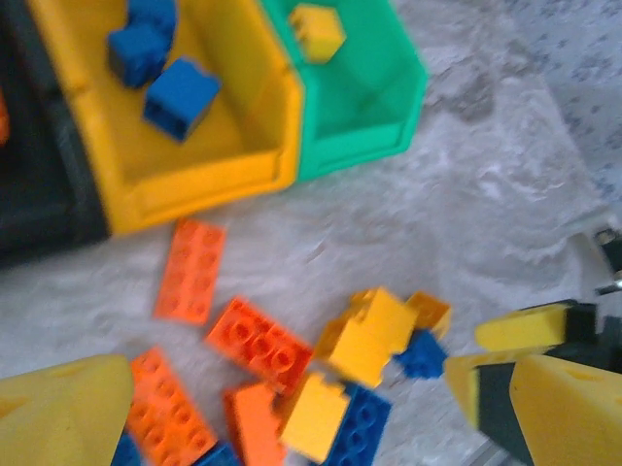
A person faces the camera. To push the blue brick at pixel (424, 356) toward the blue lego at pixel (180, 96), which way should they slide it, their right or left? right
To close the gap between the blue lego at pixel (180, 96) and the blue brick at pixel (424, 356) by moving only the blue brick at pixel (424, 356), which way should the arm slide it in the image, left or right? left
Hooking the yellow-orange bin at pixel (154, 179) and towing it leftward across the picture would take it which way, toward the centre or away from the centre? away from the centre
